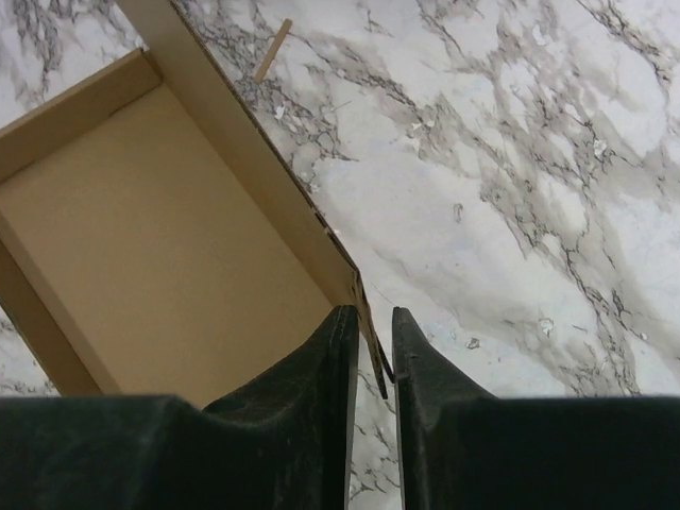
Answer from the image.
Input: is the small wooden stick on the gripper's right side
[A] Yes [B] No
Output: B
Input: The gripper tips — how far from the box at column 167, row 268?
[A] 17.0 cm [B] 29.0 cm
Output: A
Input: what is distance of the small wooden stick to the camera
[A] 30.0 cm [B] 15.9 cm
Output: A
